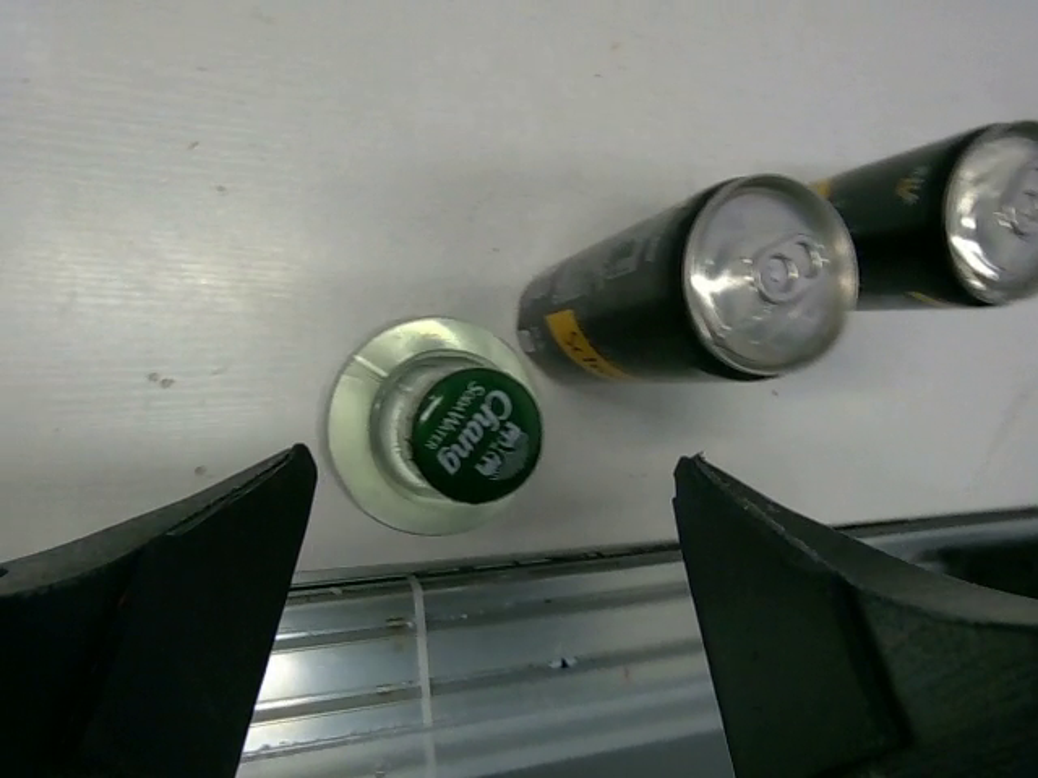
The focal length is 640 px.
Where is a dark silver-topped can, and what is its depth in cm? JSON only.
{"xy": [733, 284], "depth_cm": 16.5}
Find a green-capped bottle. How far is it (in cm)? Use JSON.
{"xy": [433, 417], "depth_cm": 12.3}
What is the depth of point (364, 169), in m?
0.281
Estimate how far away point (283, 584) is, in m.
0.133
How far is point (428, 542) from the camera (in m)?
0.287
